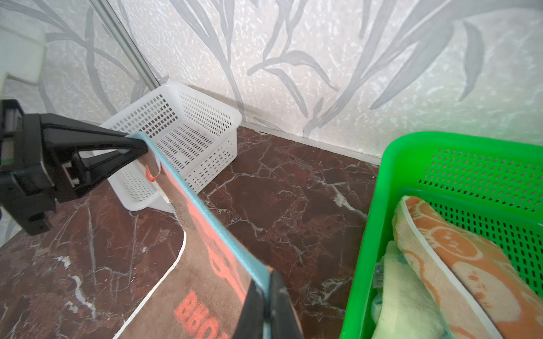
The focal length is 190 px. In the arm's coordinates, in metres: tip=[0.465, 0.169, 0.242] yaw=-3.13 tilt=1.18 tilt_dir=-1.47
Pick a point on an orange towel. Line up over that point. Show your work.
Orange towel: pixel (458, 249)
Going straight down, the gripper lands at: (296, 320)
Error right in the picture ~ 0.194 m
Error up in the picture ~ 0.052 m
Picture right, in the arm's axes = (cos(yaw), sin(yaw)) = (cos(-3.13), sin(-3.13)) = (-1.000, -0.012)
Picture up, in the arm's axes = (-sin(yaw), cos(yaw)) = (0.012, -1.000)
Move = error right * picture right + error up * picture up = 0.194 * (-1.000, -0.012) + 0.052 * (0.012, -1.000) = (-0.193, -0.054) m
New position = tip + move = (0.465, 0.169) + (-0.193, -0.054) = (0.272, 0.115) m
Length of the move = sqrt((-0.193)**2 + (-0.054)**2) = 0.200 m
Lined up to begin with (within 0.02 m)? 0.200 >= 0.02, so no
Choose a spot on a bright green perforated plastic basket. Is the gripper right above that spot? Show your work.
Bright green perforated plastic basket: pixel (382, 181)
Going straight down, the gripper lands at: (296, 320)
Error right in the picture ~ 0.136 m
Error up in the picture ~ 0.130 m
Picture right, in the arm's axes = (cos(yaw), sin(yaw)) = (cos(-3.13), sin(-3.13)) = (-1.000, -0.012)
Picture up, in the arm's axes = (-sin(yaw), cos(yaw)) = (0.012, -1.000)
Move = error right * picture right + error up * picture up = 0.136 * (-1.000, -0.012) + 0.130 * (0.012, -1.000) = (-0.134, -0.132) m
New position = tip + move = (0.465, 0.169) + (-0.134, -0.132) = (0.331, 0.037) m
Length of the move = sqrt((-0.134)**2 + (-0.132)**2) = 0.188 m
Lined up (within 0.02 m)? 0.188 >= 0.02, so no
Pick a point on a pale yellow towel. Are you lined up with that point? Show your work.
Pale yellow towel: pixel (405, 293)
Going straight down, the gripper lands at: (296, 320)
Error right in the picture ~ 0.129 m
Error up in the picture ~ 0.017 m
Picture right, in the arm's axes = (cos(yaw), sin(yaw)) = (cos(-3.13), sin(-3.13)) = (-1.000, -0.012)
Picture up, in the arm's axes = (-sin(yaw), cos(yaw)) = (0.012, -1.000)
Move = error right * picture right + error up * picture up = 0.129 * (-1.000, -0.012) + 0.017 * (0.012, -1.000) = (-0.129, -0.019) m
New position = tip + move = (0.465, 0.169) + (-0.129, -0.019) = (0.336, 0.150) m
Length of the move = sqrt((-0.129)**2 + (-0.019)**2) = 0.130 m
Lined up (within 0.02 m)? 0.130 >= 0.02, so no
